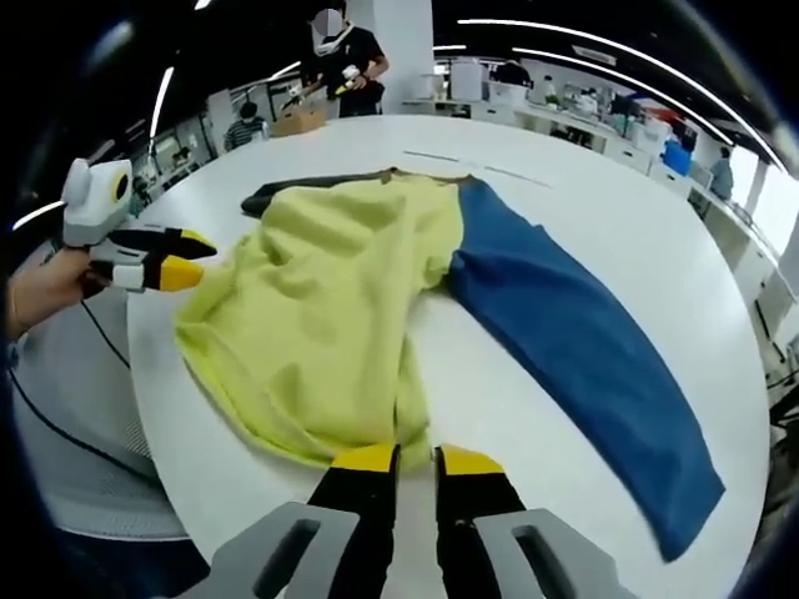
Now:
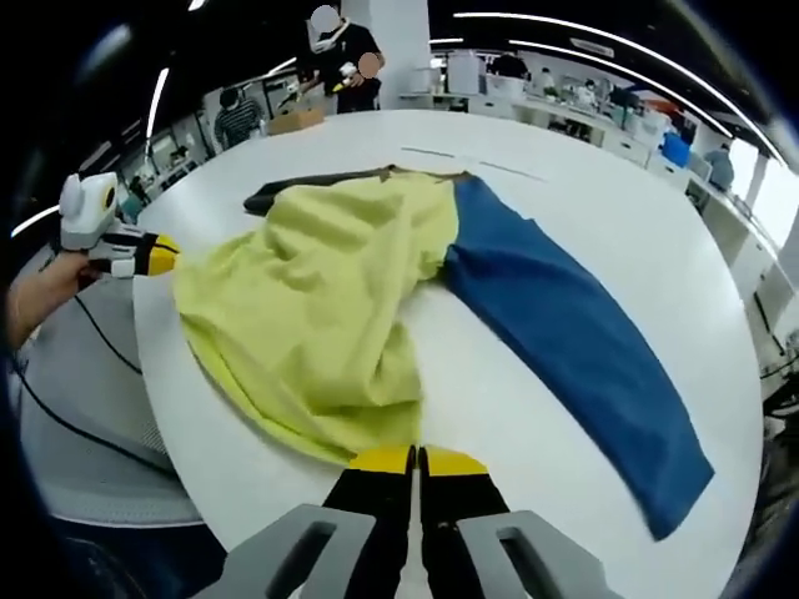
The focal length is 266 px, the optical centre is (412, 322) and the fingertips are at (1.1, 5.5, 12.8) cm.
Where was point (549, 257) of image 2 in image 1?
[558, 265]
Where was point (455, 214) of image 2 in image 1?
[459, 218]
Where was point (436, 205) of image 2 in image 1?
[440, 209]
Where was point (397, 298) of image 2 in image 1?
[402, 308]
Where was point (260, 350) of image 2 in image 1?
[250, 359]
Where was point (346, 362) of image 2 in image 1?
[344, 376]
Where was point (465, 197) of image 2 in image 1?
[469, 202]
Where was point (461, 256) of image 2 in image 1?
[467, 263]
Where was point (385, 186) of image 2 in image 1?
[386, 188]
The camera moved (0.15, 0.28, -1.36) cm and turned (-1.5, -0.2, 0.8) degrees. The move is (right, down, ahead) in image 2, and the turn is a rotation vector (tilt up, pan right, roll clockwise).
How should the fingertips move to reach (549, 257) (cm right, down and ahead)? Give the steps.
Match in image 1: (558, 265)
Lens distortion: too large to triangulate
Estimated depth ≈ 21.5 cm
Right of the camera ≈ 12.6 cm
Down from the camera ≈ -5.9 cm
From the fingertips = (right, down, depth) - fingertips = (12.6, -5.9, 21.5) - (1.1, 5.5, 12.8) = (11.5, -11.4, 8.7) cm
If I closed now, would that point be between the fingertips? no
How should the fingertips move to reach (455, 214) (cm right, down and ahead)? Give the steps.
Match in image 1: (459, 218)
Lens distortion: small
Without the rotation = (459, 218) rotated by (1.5, 0.2, -0.8) degrees = (459, 209)
Shift in y = 209 - 214 = -5 px, too small to triangulate
Estimated depth ≈ 25.8 cm
Right of the camera ≈ 4.5 cm
Down from the camera ≈ -11.3 cm
From the fingertips = (right, down, depth) - fingertips = (4.5, -11.3, 25.8) - (1.1, 5.5, 12.8) = (3.4, -16.8, 13.0) cm
If I closed now, would that point be between the fingertips? no
